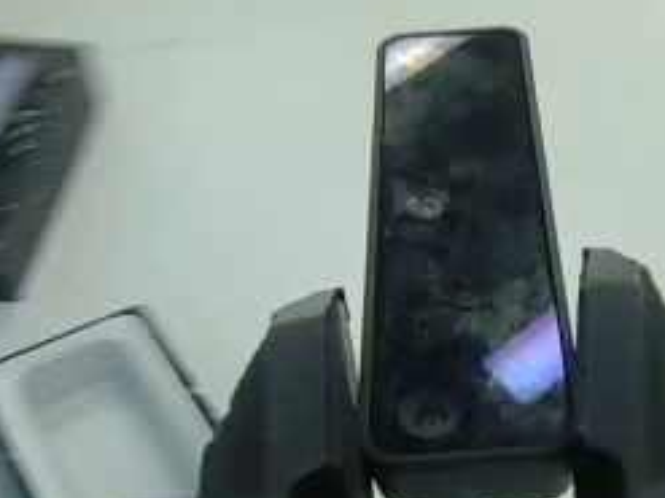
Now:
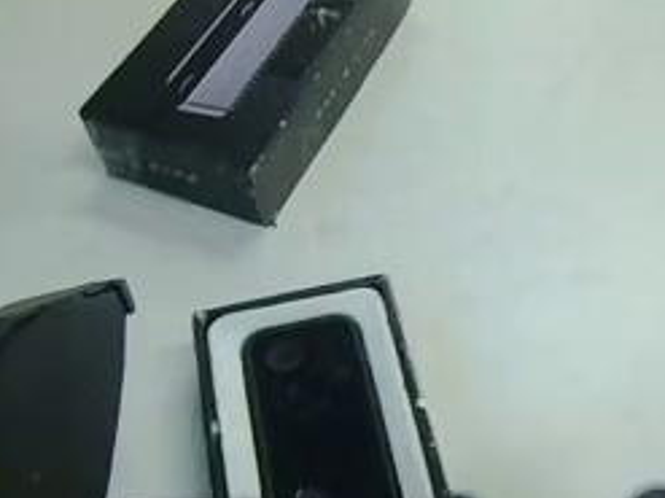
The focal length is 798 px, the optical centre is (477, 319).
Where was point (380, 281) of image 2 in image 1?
[137, 309]
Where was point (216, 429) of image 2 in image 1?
[12, 456]
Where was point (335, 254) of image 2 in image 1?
[85, 306]
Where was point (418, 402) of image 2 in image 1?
[195, 390]
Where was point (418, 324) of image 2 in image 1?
[176, 345]
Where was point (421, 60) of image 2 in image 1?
[127, 142]
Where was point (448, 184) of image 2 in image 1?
[175, 233]
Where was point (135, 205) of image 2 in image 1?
out of view
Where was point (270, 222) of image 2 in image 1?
[18, 297]
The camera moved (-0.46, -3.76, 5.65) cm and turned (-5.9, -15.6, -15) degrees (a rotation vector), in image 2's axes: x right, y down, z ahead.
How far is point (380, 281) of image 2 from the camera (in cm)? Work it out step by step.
Same point in image 1: (137, 309)
Lens distortion: small
With the camera's turn undone = (137, 309) rotated by (5.9, 15.6, 15) degrees = (391, 175)
Parallax in y = 175 − 281 = -106 px
Pixels from centre = 175 − 319 = -144 px
Depth = (focal length × move down − pixels from centre × move ahead) / parallax = (798 × (-3.76) − (-144) × 5.65) / (-106) = (-3000.48 − (-813.6)) / (-106) = -2186.88 / (-106) = 20.6 cm
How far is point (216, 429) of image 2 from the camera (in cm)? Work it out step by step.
Same point in image 1: (12, 456)
Lens distortion: small
With the camera's turn undone = (12, 456) rotated by (5.9, 15.6, 15) degrees = (262, 279)
Parallax in y = 279 − 429 = -150 px
Pixels from centre = 279 − 319 = -40 px
Depth = (focal length × move down − pixels from centre × move ahead) / parallax = (798 × (-3.76) − (-40) × 5.65) / (-150) = (-3000.48 − (-226)) / (-150) = -2774.48 / (-150) = 18.5 cm
